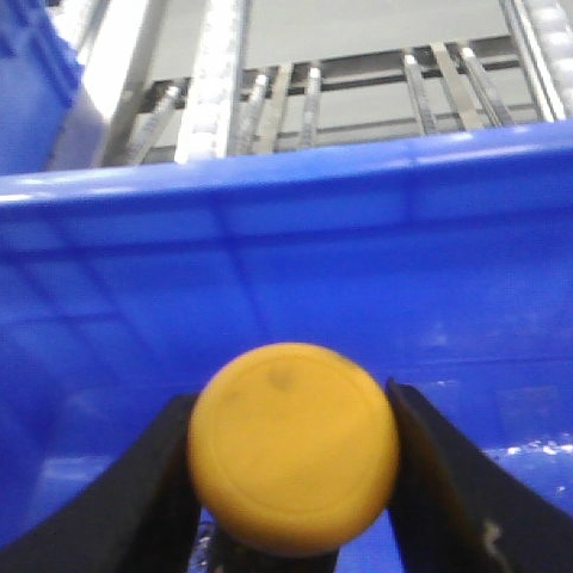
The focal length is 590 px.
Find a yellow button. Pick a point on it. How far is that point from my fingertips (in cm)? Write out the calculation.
Where the fingertips would meet: pixel (296, 434), depth ≈ 11.7 cm
Yellow button: pixel (294, 444), depth ≈ 9.9 cm
Ahead = object depth − fingertip depth = 9.9 − 11.7 = -1.8 cm
Right of the fingertips ≈ -0.1 cm
Down from the fingertips ≈ -0.3 cm
Straight-line distance = √(ahead² + right² + down²) = √((-1.8)² + (-0.1)² + (-0.3)²) = 1.8 cm
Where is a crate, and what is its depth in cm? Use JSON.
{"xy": [485, 267], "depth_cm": 24.7}
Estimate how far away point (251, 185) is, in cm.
21.1
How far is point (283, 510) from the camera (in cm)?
9.3
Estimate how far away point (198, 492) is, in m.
0.099
